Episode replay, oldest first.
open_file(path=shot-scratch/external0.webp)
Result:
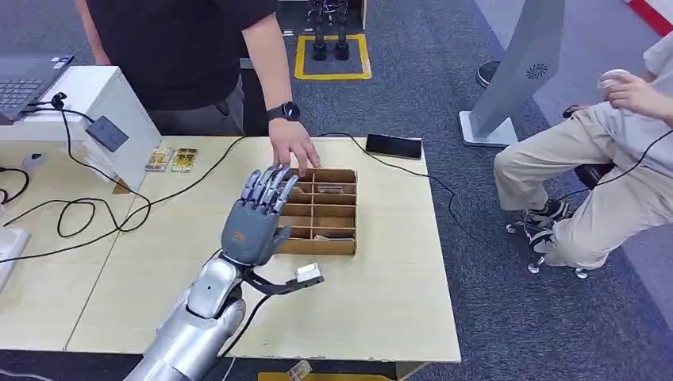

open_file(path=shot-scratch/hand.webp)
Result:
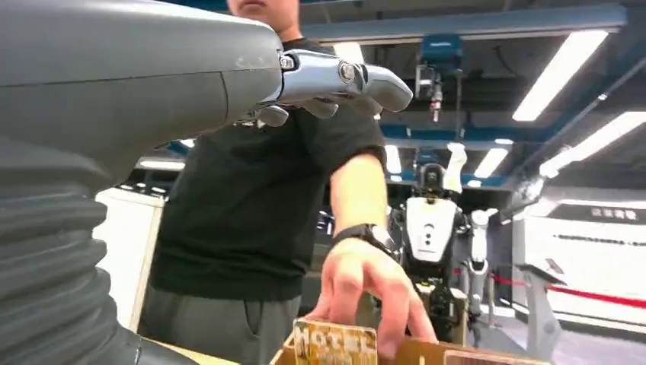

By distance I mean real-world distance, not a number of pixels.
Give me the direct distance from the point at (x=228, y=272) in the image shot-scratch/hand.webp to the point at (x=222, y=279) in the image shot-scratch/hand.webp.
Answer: 0.017 meters
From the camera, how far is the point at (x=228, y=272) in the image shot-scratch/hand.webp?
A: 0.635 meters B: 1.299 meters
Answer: A
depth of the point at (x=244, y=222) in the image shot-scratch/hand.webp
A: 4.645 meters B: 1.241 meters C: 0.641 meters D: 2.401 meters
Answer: C
